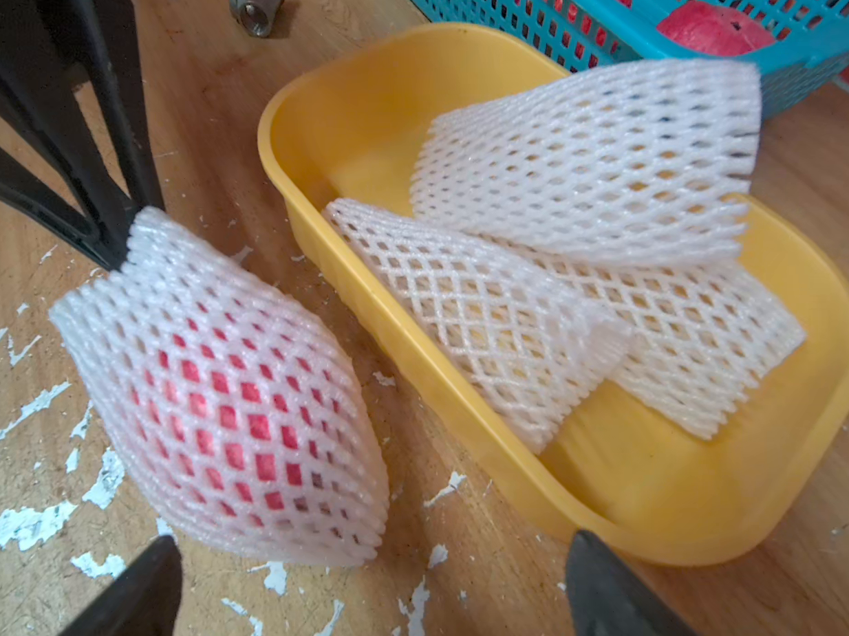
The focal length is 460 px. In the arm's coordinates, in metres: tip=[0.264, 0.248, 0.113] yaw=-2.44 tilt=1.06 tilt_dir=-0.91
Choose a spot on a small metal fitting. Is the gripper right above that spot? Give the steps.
Small metal fitting: at (258, 2)
Going straight down, the gripper lands at: (358, 592)
Gap right in the picture ≈ -0.085 m
Gap up in the picture ≈ 0.351 m
Picture right, in the arm's axes = (cos(yaw), sin(yaw)) = (cos(-2.44), sin(-2.44)) = (-0.764, -0.645)
Picture up, in the arm's axes = (-sin(yaw), cos(yaw)) = (0.645, -0.764)
Move = gap right * picture right + gap up * picture up = -0.085 * (-0.764, -0.645) + 0.351 * (0.645, -0.764) = (0.291, -0.213) m
Goal = tip + move = (0.264, 0.248) + (0.291, -0.213) = (0.555, 0.035) m
Distance to move = sqrt(0.291^2 + (-0.213)^2) = 0.361 m
Lined up (within 0.02 m)? 0.361 >= 0.02, so no
